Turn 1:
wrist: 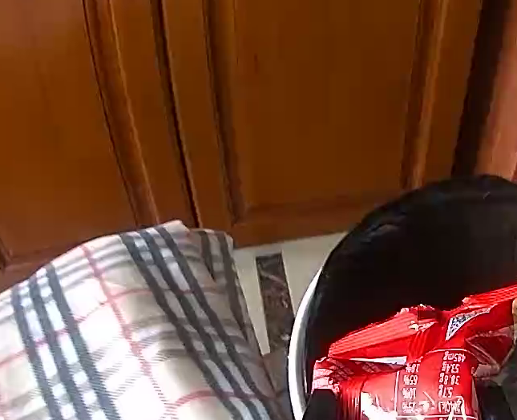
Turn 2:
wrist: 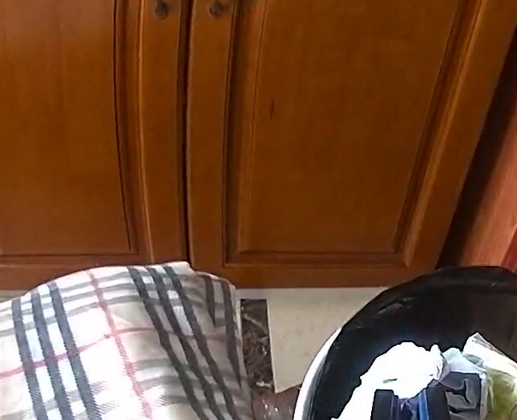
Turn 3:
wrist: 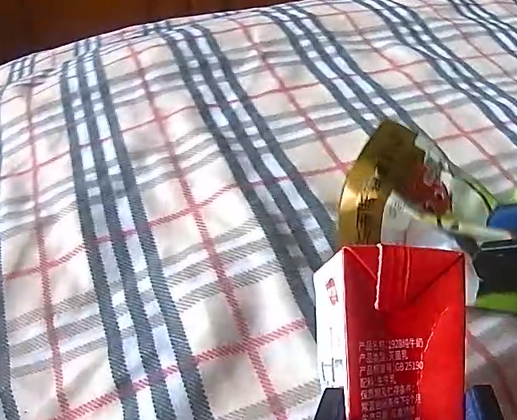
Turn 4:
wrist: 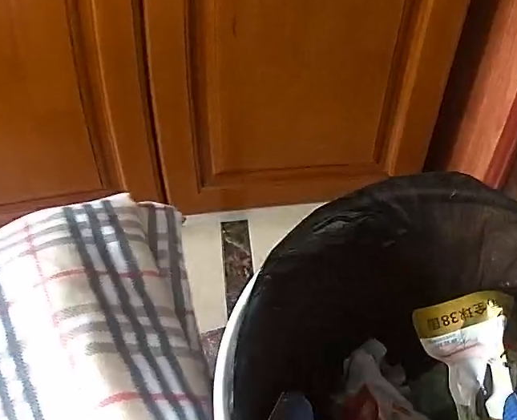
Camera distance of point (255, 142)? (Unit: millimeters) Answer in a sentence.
It's about 746 mm away.
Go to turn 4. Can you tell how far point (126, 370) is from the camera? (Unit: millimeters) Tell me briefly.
About 198 mm.
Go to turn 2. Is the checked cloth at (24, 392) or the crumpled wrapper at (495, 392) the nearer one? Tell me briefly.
The crumpled wrapper, I think.
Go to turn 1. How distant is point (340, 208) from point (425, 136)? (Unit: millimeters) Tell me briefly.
Somewhere around 184 mm.
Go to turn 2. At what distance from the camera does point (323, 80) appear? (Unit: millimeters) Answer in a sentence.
Point (323, 80) sits about 633 mm away.
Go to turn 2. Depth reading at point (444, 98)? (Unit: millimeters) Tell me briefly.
Approximately 644 mm.
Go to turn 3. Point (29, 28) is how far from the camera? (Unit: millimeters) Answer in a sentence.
That's 907 mm.
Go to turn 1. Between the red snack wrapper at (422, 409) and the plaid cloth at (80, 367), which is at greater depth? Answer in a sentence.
The plaid cloth is farther.
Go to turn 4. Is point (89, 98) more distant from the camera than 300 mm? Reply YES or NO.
YES
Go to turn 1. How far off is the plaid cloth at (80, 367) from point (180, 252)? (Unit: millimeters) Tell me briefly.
About 104 mm apart.
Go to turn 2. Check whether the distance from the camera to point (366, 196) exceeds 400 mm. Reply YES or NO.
YES
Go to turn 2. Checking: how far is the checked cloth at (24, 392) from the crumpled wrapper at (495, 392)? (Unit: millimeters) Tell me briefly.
Straight line: 196 mm.
